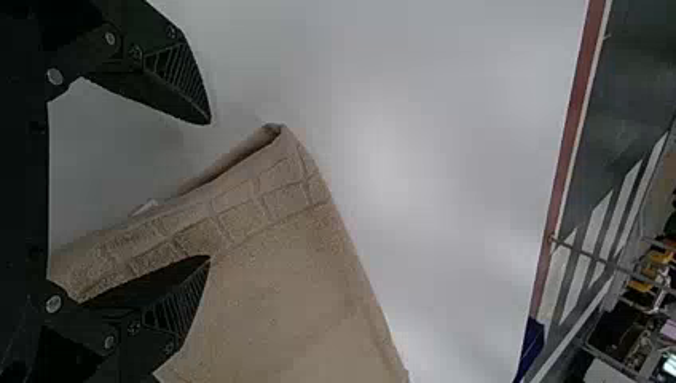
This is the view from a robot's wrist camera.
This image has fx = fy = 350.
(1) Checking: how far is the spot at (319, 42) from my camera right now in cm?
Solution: 22.7 cm
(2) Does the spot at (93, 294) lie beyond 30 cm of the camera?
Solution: No
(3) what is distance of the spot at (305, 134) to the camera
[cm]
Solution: 24.5 cm
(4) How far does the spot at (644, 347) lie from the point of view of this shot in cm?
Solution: 686.9 cm
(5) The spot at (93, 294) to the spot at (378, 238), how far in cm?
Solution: 23.1 cm
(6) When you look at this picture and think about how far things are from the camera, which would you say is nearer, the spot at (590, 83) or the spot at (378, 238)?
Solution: The spot at (378, 238)
